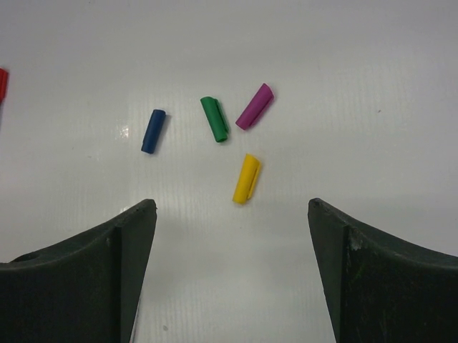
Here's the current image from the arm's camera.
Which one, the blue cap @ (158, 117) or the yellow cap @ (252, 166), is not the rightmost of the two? the blue cap
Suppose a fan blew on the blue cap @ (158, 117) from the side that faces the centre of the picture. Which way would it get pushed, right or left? left
